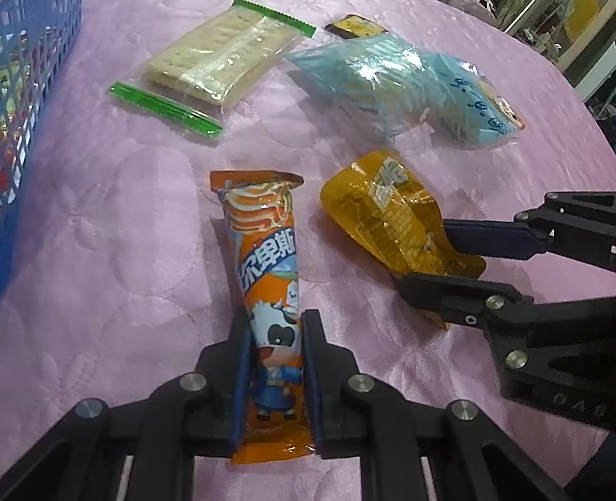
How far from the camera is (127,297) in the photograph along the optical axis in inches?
4.19

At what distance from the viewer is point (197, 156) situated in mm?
139

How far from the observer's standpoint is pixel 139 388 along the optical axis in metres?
0.096

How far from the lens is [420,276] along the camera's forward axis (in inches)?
5.20

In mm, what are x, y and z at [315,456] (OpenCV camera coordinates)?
(4, 73, 104)

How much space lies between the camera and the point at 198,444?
0.064 metres

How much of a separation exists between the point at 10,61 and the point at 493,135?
239mm

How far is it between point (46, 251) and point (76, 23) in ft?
0.515

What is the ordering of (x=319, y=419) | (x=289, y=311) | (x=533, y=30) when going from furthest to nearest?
(x=533, y=30) → (x=289, y=311) → (x=319, y=419)

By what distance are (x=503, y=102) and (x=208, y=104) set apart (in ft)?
0.671

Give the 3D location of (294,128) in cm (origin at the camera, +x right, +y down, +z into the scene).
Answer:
(-0.6, -6.2, 16.4)

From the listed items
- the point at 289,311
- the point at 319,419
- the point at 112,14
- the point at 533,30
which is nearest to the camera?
the point at 319,419

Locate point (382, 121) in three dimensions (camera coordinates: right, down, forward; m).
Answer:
(0.040, -0.066, 0.165)

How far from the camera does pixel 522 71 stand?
13.98 inches

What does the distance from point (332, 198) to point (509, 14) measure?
6.337 ft

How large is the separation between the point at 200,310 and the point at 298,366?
0.040 meters

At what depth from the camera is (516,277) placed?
17.3cm

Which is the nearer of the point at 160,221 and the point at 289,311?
the point at 289,311

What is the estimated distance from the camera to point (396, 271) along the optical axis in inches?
5.58

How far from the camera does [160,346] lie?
10.4 cm

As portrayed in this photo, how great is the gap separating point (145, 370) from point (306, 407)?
0.054 metres

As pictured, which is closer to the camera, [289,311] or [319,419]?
[319,419]
